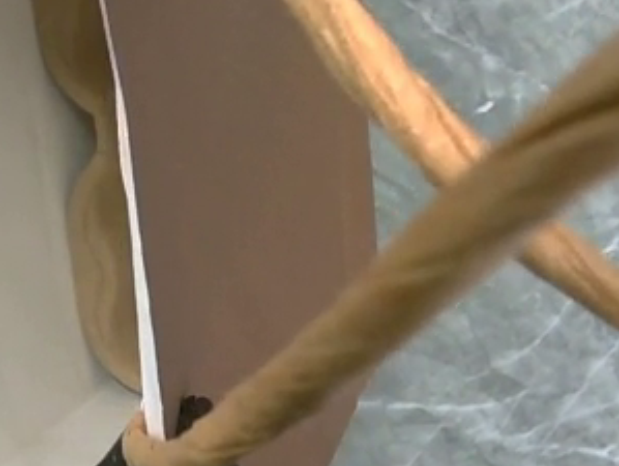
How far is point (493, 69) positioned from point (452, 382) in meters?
0.15

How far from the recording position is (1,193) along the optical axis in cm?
34.3

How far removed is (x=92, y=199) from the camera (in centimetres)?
35.2

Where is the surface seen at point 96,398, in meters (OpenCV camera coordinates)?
(-0.100, 0.077, 0.367)

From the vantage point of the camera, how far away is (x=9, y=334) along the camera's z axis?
346 millimetres

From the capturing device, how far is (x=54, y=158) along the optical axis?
357 mm

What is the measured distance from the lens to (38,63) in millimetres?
351

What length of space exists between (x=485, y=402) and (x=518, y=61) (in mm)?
161

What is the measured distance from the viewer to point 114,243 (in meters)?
0.35

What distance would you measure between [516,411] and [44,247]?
0.24 meters

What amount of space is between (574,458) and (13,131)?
31.0 centimetres

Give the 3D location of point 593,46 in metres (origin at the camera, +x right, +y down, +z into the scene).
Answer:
(0.128, -0.084, 0.399)

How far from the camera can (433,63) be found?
0.39m

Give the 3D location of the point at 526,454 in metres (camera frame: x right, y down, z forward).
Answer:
(0.106, 0.110, 0.407)

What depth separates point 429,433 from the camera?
0.40 m

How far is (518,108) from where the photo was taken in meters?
0.40
